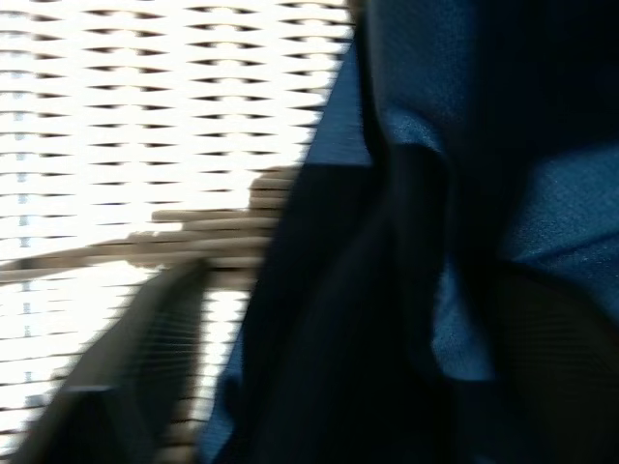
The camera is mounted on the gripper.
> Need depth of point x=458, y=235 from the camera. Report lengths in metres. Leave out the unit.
0.095
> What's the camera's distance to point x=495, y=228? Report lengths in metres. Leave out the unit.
0.094
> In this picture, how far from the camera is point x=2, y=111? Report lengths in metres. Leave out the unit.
0.151
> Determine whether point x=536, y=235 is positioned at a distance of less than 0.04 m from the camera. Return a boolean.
False
